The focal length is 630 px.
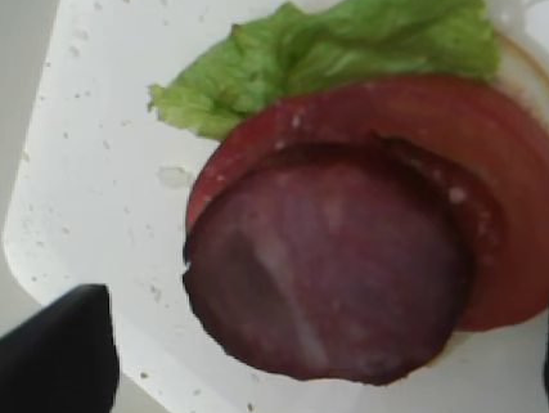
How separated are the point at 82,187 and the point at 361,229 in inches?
4.74

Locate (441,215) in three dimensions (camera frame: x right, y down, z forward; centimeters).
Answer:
(3.4, 0.2, 12.5)

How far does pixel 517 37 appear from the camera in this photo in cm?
13.1

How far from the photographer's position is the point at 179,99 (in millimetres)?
158

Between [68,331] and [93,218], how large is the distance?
11.8cm

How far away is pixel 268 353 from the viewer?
0.474 feet

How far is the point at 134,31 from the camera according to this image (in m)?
0.18

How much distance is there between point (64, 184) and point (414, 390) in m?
0.13

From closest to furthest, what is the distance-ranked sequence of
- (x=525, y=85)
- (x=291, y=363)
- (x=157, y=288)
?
1. (x=525, y=85)
2. (x=291, y=363)
3. (x=157, y=288)

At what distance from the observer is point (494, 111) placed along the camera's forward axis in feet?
0.38

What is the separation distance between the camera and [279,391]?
0.667 ft

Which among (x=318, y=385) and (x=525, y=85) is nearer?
(x=525, y=85)

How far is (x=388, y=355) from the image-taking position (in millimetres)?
134

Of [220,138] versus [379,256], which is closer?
[379,256]

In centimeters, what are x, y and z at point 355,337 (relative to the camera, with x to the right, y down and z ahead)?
(1.7, 2.8, 13.5)

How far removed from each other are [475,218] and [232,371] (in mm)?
112

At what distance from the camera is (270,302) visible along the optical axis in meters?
0.14

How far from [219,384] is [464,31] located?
0.15 metres

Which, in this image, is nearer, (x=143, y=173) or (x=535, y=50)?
(x=535, y=50)

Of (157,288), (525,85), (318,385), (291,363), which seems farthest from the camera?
(157,288)

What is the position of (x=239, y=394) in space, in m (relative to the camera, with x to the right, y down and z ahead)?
(-0.011, 0.061, 0.213)

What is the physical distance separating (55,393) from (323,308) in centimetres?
5.5

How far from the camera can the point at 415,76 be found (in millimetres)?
125
